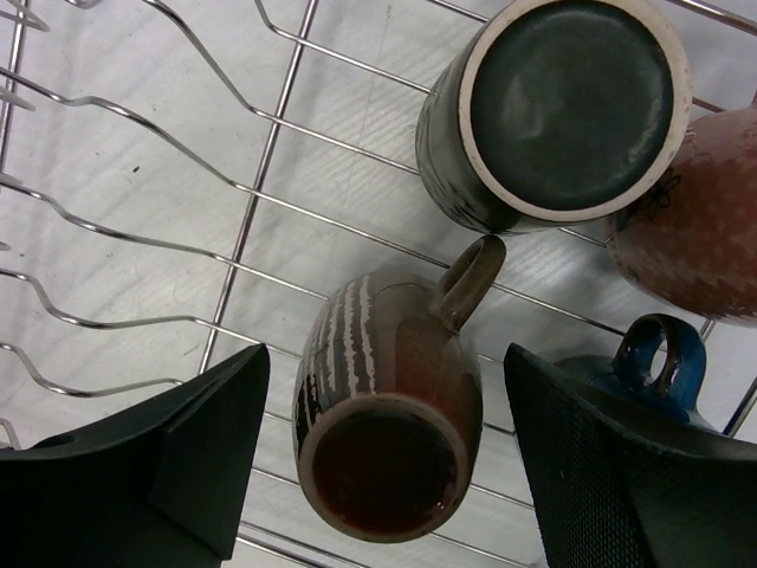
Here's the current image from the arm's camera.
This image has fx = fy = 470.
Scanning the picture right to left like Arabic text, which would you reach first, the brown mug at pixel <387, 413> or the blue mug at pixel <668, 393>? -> the blue mug
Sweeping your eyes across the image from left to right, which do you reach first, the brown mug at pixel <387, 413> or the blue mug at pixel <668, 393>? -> the brown mug
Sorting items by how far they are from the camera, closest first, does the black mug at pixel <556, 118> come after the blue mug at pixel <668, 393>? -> no
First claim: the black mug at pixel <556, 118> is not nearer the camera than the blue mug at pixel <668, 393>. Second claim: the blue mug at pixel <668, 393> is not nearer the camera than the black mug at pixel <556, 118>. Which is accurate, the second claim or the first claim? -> the second claim
